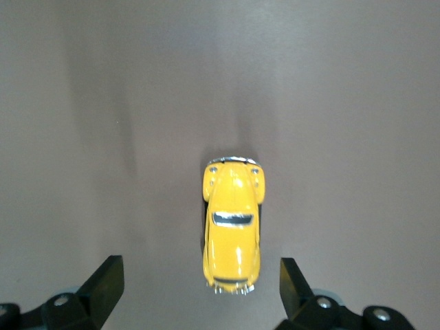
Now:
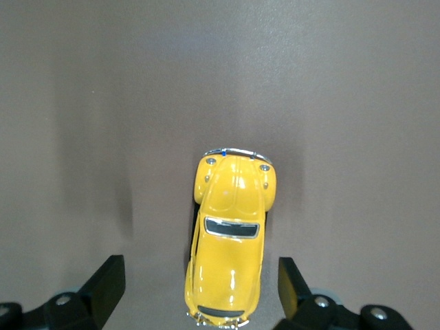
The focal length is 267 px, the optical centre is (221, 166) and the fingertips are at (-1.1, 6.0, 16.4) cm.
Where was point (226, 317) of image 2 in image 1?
[236, 283]
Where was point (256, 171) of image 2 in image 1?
[249, 174]
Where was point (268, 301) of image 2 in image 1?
[268, 272]
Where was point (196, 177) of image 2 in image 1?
[203, 181]
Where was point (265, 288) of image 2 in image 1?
[265, 262]
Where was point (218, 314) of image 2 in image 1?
[228, 282]
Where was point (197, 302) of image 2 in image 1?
[213, 275]
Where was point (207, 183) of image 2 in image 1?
[212, 186]
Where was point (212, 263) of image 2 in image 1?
[221, 246]
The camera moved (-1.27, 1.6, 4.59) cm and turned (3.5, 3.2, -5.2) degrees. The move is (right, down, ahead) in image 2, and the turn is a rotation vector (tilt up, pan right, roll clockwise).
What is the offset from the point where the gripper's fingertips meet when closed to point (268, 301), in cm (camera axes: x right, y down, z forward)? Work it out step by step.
In image 1: (268, 272)
Lens distortion: small
Corrected for the turn = (268, 272) rotated by (-3.5, -3.2, 5.2) degrees = (243, 294)
Parallax in x = 243 - 268 = -25 px
Pixels from centre = 243 - 221 = 22 px
Depth = (focal length * move right - pixels from centre * move ahead) / parallax = (267 * (-1.27) - 22 * 4.59) / (-25) = (-339.09 - 100.98) / (-25) = -440.07 / (-25) = 17.6 cm
Right of the camera = (x - centre x) * depth / focal length = (268 - 221) * 17.6 / 267 = 3.1 cm
Down from the camera = (y - centre y) * depth / focal length = (301 - 166) * 17.6 / 267 = 8.9 cm
From the fingertips = (right, down, depth) - fingertips = (3.1, 8.9, 17.6) - (-1.1, 6.0, 16.4) = (4.2, 2.9, 1.2) cm
Between the fingers? no
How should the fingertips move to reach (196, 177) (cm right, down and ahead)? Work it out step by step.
In image 1: (203, 181)
Lens distortion: small
Corrected for the turn = (203, 181) rotated by (-3.5, -3.2, 5.2) degrees = (186, 195)
Parallax in y = 195 - 177 = 18 px
Pixels from centre = 195 - 166 = 29 px
Depth = (focal length * move down - pixels from centre * move ahead) / parallax = (267 * 1.6 - 29 * 4.59) / 18 = (427.2 - 133.11) / 18 = 294.09 / 18 = 16.3 cm
Right of the camera = (x - centre x) * depth / focal length = (196 - 221) * 16.3 / 267 = -1.5 cm
Down from the camera = (y - centre y) * depth / focal length = (177 - 166) * 16.3 / 267 = 0.7 cm
From the fingertips = (right, down, depth) - fingertips = (-1.5, 0.7, 16.3) - (-1.1, 6.0, 16.4) = (-0.4, -5.3, -0.1) cm
Between the fingers? no
